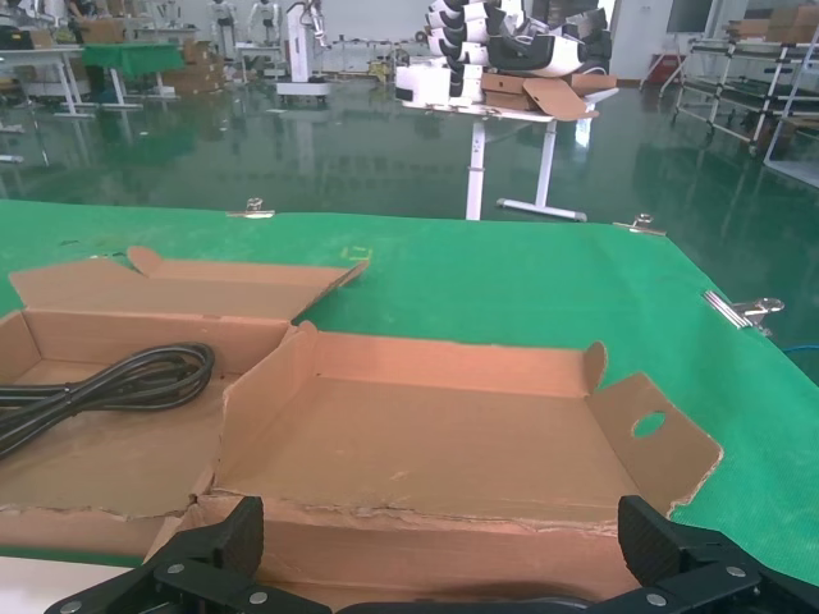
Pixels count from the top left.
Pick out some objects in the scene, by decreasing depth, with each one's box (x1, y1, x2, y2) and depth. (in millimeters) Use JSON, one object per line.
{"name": "white table", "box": [235, 42, 284, 84], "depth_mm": 5068}
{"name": "open brown cardboard box", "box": [79, 18, 125, 43], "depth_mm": 4303}
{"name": "green covered table", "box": [82, 43, 184, 109], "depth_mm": 4279}
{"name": "white table", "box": [0, 45, 93, 118], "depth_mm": 4025}
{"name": "white robot", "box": [276, 0, 330, 98], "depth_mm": 3909}
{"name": "metal shelf rack", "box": [673, 40, 819, 155], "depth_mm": 3305}
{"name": "open brown cardboard box", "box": [481, 73, 617, 122], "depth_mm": 1577}
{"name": "metal binder clip", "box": [227, 198, 275, 219], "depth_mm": 759}
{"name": "metal binder clip", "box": [614, 214, 667, 237], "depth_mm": 742}
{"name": "green covered table", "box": [0, 201, 819, 583], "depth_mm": 570}
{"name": "metal binder clip", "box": [704, 290, 784, 336], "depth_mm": 503}
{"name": "coiled black cable", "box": [0, 343, 215, 459], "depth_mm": 380}
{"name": "open brown cardboard box", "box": [0, 248, 362, 556], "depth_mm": 320}
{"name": "open brown cardboard box", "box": [155, 322, 722, 608], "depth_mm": 298}
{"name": "white table", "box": [0, 556, 128, 614], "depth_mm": 262}

